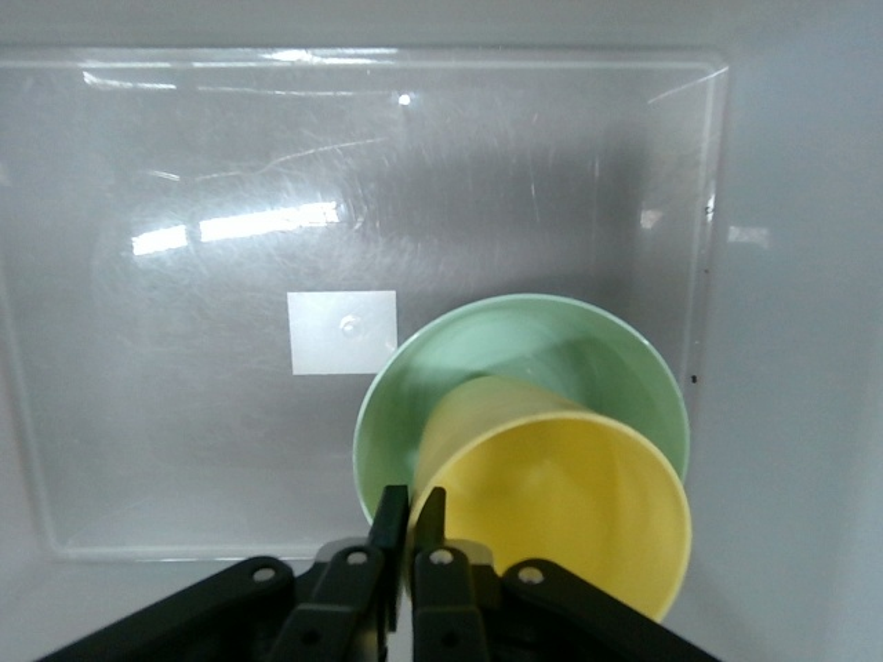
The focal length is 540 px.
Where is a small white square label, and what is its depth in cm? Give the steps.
Location: (345, 331)
Edge pixels: (290, 334), (396, 331)
Span in the image = √((396 - 290)² + (334 - 331)²) = 106 px
Actual span ≈ 4.4 cm
Distance = focal length · actual span / span in the image = 540 · 4.4 / 106 = 22.4 cm
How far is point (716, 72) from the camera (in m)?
0.205
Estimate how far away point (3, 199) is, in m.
0.207
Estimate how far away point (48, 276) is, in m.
0.214
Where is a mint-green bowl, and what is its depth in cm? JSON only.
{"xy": [559, 344], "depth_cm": 21.7}
